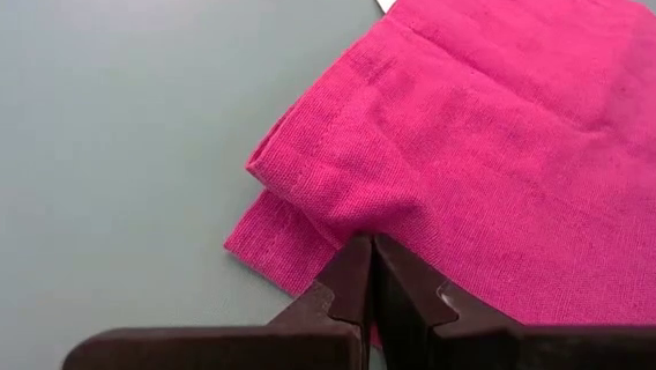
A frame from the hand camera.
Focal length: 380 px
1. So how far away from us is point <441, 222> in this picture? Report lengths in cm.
12.6 cm
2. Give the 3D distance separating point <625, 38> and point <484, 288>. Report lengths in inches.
6.0 in
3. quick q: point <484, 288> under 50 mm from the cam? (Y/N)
N
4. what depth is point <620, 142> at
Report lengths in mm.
156 mm
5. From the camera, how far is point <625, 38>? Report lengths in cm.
18.0 cm
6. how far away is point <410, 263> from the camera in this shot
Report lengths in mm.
83 mm
